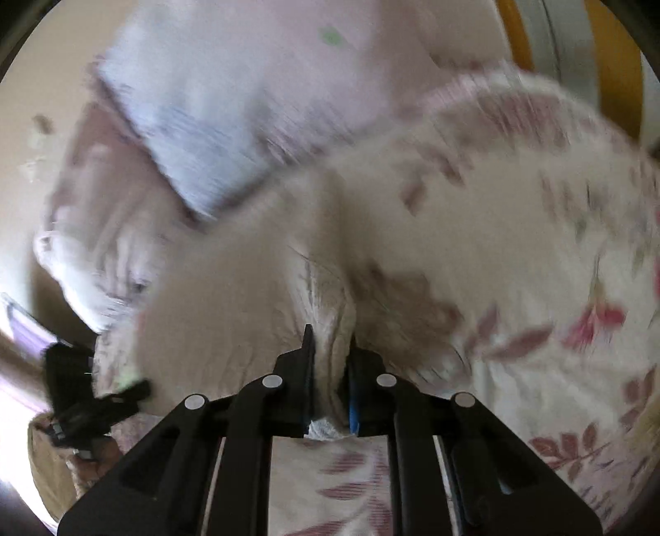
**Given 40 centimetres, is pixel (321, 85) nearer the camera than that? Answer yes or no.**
Yes.

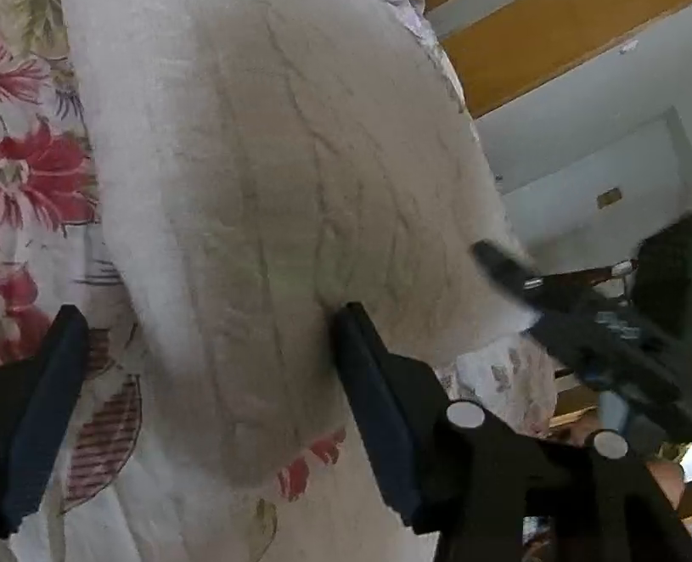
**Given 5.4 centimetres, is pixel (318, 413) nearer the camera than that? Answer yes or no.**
No.

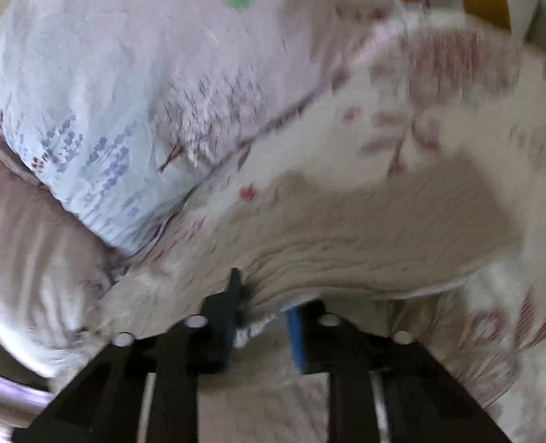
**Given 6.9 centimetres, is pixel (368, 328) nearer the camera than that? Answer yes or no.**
No.

